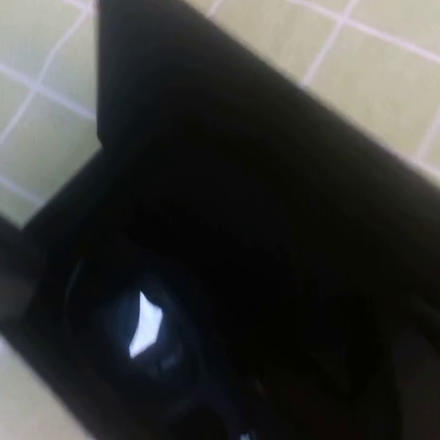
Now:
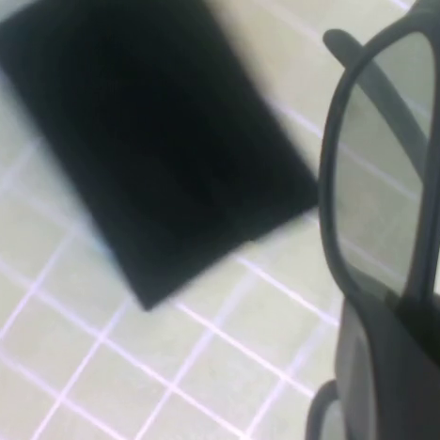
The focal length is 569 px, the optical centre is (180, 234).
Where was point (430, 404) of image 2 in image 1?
on the gripper
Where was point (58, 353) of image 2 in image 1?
out of view
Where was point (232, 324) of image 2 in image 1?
out of view
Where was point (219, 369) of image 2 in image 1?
out of view
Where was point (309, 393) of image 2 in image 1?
out of view
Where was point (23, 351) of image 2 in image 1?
out of view
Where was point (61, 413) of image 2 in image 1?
out of view
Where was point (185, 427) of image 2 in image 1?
out of view
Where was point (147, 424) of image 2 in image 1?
out of view
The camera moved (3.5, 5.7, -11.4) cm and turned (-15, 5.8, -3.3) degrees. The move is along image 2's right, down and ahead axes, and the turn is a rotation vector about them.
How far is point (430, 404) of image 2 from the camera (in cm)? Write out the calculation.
In image 1: it moves with the camera, so can't triangulate
Depth by eye ≈ 7.5 cm
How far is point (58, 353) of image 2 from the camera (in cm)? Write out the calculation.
In image 1: out of view, so can't triangulate
Depth by eye ≈ 31.9 cm
